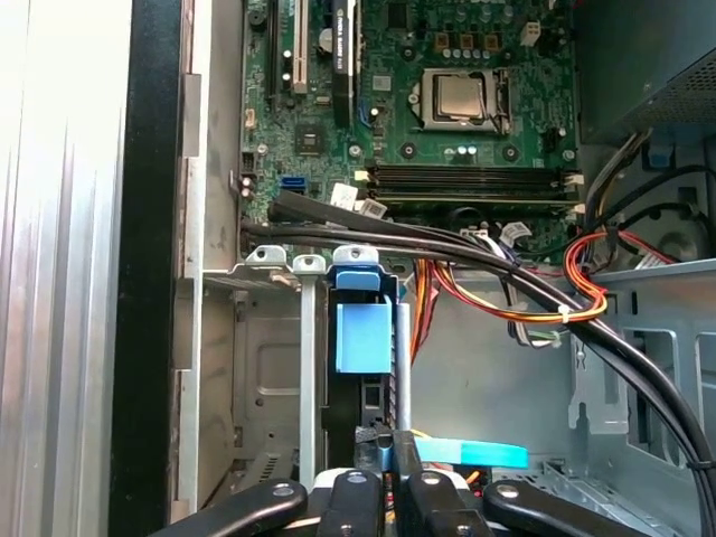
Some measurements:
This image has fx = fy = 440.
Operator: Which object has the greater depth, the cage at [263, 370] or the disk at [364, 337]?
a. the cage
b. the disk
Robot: a.
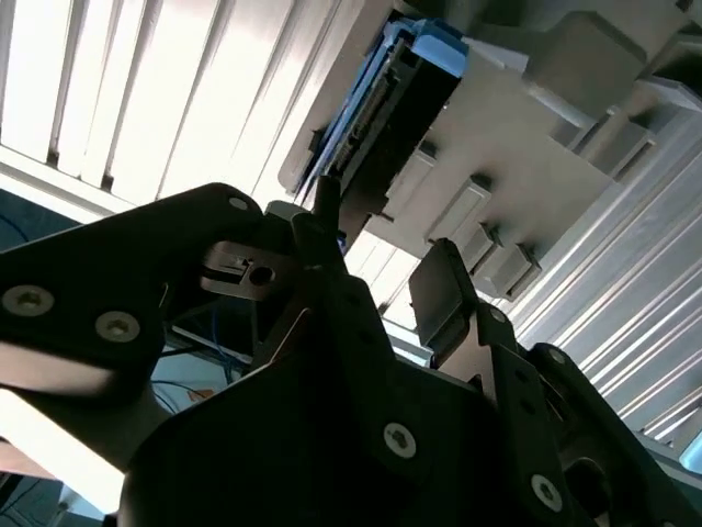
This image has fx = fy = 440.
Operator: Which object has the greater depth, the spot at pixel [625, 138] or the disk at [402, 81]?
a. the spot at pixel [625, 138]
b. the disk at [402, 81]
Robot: a.
